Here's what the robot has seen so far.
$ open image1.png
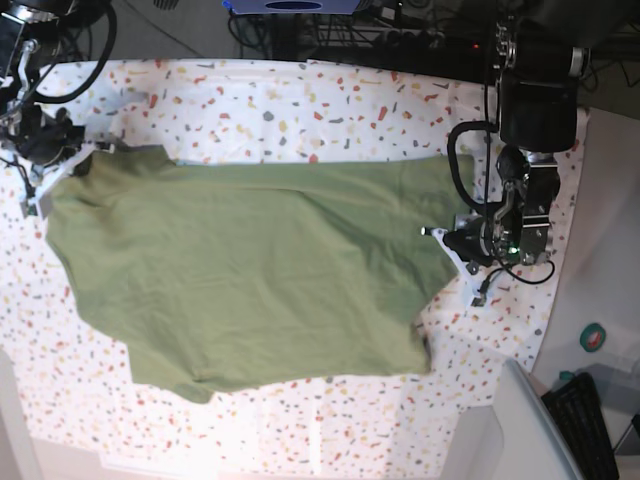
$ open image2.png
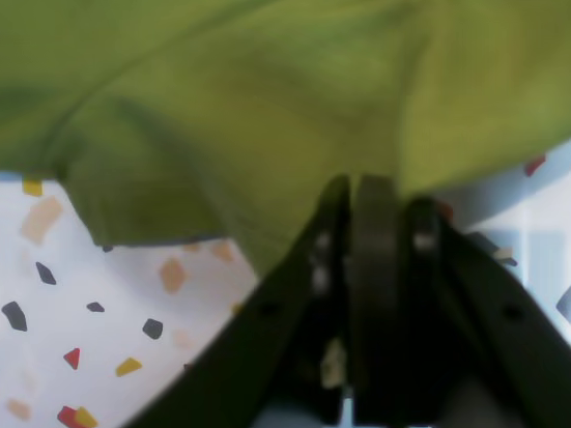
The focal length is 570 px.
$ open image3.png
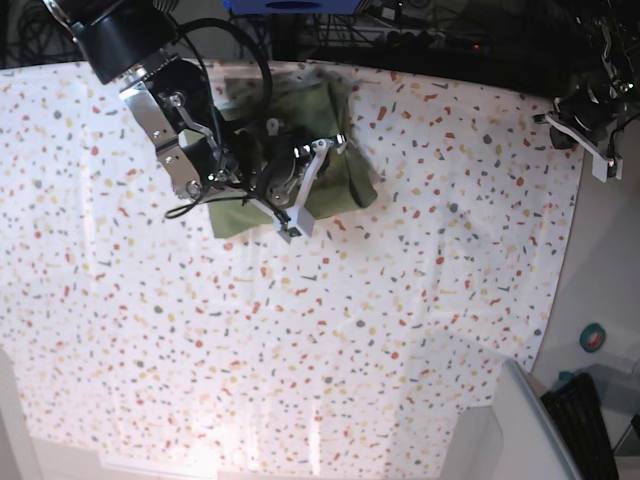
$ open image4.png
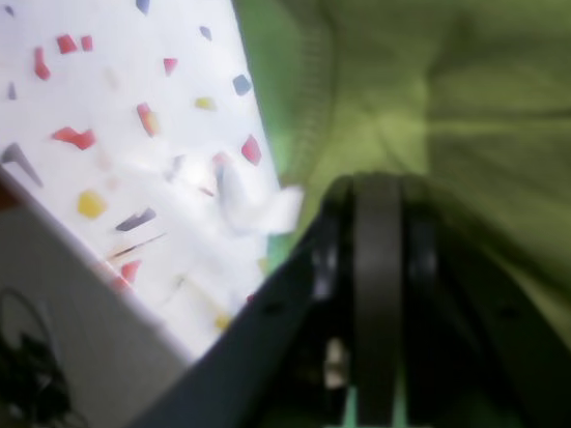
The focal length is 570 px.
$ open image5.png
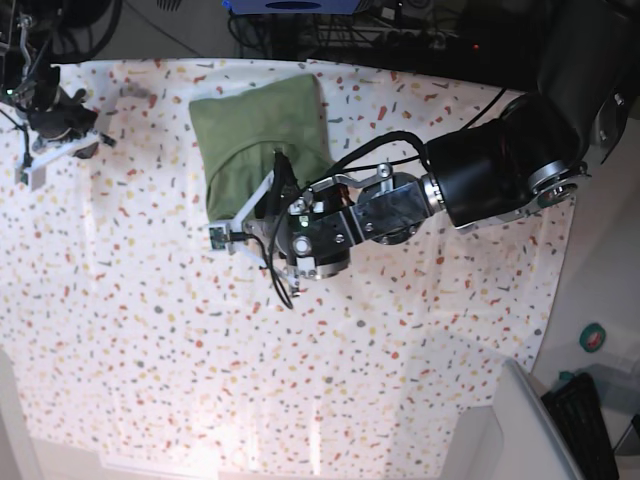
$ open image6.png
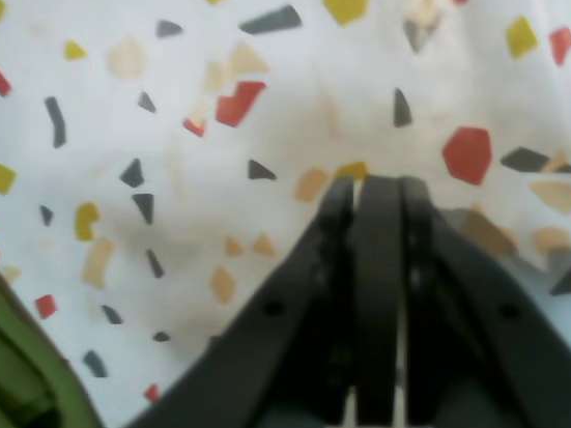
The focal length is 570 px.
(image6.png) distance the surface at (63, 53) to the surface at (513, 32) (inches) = 5.1
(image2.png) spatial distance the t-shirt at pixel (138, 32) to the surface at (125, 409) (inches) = 4.7
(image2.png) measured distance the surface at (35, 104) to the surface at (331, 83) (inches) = 3.2
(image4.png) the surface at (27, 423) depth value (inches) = 81.8
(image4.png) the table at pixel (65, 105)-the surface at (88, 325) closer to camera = table at pixel (65, 105)
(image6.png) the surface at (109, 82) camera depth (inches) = 7.1
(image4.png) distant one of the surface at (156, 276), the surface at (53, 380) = surface at (53, 380)
